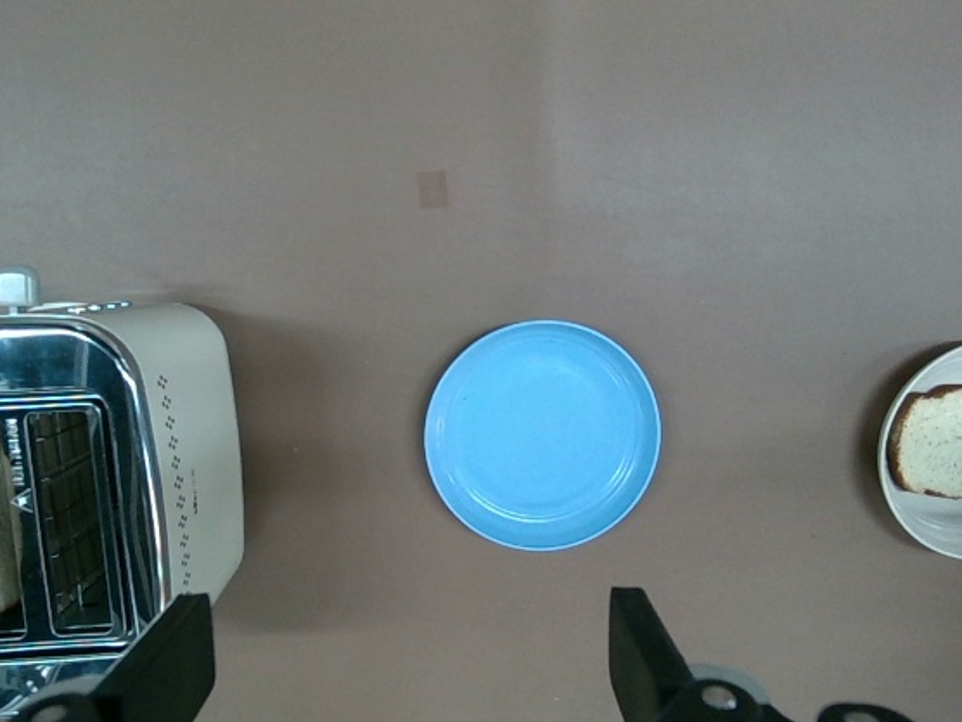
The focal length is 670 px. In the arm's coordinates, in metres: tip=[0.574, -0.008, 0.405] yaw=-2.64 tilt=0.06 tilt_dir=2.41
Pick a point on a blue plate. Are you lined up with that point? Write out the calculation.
Blue plate: pixel (544, 421)
Where the gripper would land: (437, 356)
Gap right in the image ≈ 0.090 m
Gap up in the image ≈ -0.058 m
Image right, in the arm's axes = (cos(yaw), sin(yaw)) = (cos(-2.64), sin(-2.64)) = (-0.877, -0.481)
Image up, in the arm's axes = (-sin(yaw), cos(yaw)) = (0.481, -0.877)
Move = gap right · image right + gap up · image up = 0.090 · (-0.877, -0.481) + (-0.058) · (0.481, -0.877) = (-0.107, 0.008) m
Goal = tip + move = (0.574, -0.008) + (-0.107, 0.008) = (0.467, 0.000) m
Distance to move = √((-0.107)² + 0.008²) = 0.107 m
Lined up (within 0.02 m)? 0.107 ≥ 0.02, so no
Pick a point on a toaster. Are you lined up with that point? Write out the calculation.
Toaster: pixel (104, 400)
Where the gripper would land: (437, 356)
Gap right in the image ≈ -0.191 m
Gap up in the image ≈ 0.005 m (measured in the arm's xy plane; from this camera angle, the point appears below the landing spot)
Image right, in the arm's axes = (cos(yaw), sin(yaw)) = (cos(-2.64), sin(-2.64)) = (-0.877, -0.481)
Image up, in the arm's axes = (-sin(yaw), cos(yaw)) = (0.481, -0.877)
Move = gap right · image right + gap up · image up = -0.191 · (-0.877, -0.481) + 0.005 · (0.481, -0.877) = (0.170, 0.087) m
Goal = tip + move = (0.574, -0.008) + (0.170, 0.087) = (0.744, 0.079) m
Distance to move = √(0.170² + 0.087²) = 0.191 m
Lined up (within 0.02 m)? 0.191 ≥ 0.02, so no
